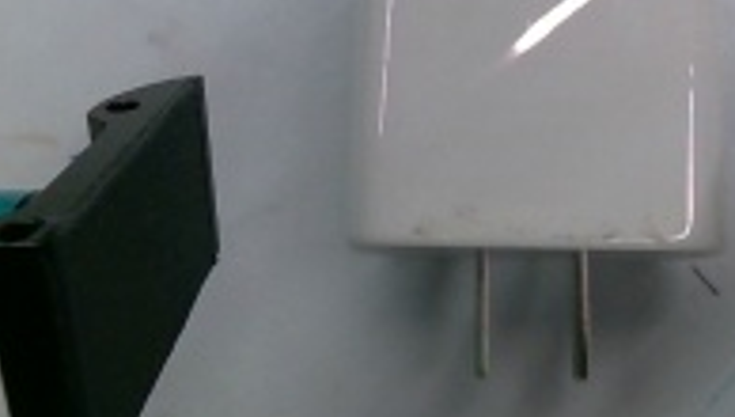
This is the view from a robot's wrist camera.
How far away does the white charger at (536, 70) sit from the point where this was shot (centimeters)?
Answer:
Somewhere near 10.1 cm.
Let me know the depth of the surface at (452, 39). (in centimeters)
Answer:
Depth: 10.3 cm.
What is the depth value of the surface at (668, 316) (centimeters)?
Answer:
I'd estimate 11.9 cm.
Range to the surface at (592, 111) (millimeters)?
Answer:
Roughly 99 mm.
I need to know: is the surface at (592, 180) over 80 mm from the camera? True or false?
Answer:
true
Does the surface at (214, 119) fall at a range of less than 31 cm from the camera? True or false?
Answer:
true
